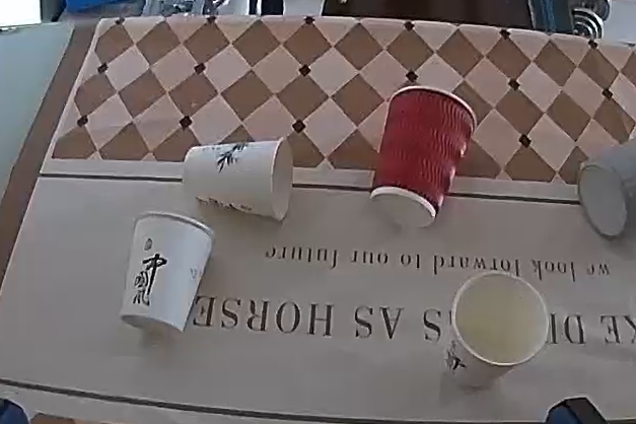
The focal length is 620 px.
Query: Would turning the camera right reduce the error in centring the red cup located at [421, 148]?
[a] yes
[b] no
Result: [a]
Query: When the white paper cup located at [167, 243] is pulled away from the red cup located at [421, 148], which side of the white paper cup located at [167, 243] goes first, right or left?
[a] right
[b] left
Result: [b]
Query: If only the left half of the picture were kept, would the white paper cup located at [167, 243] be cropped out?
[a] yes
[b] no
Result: [b]
